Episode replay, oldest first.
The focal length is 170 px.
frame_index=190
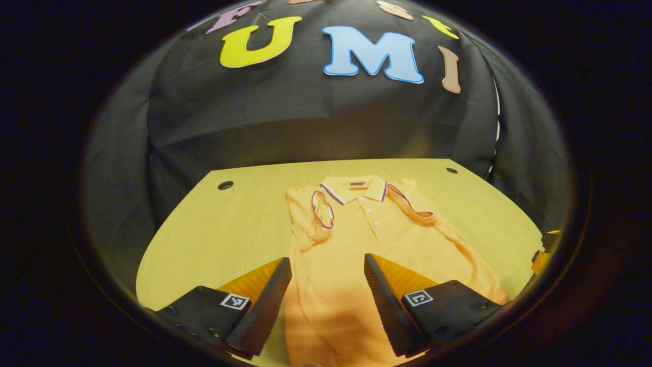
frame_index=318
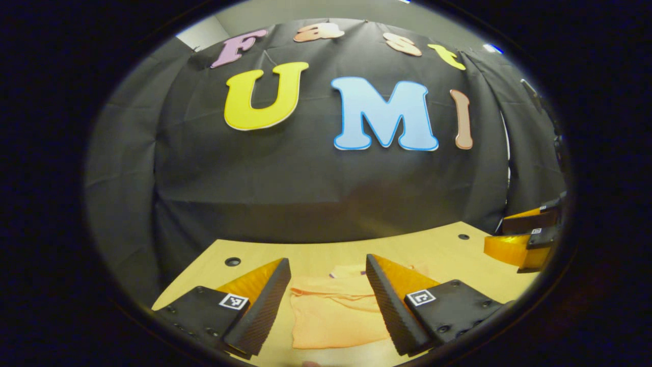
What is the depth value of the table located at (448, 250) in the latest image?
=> approximately 16.3 inches
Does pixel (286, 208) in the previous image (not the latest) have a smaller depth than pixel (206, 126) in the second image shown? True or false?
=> true
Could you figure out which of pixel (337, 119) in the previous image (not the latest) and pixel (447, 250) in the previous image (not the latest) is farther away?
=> pixel (337, 119) in the previous image (not the latest)
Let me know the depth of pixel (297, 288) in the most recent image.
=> approximately 12.3 inches
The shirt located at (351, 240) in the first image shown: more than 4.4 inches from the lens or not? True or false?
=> true
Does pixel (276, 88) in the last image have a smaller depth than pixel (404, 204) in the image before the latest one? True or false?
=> false
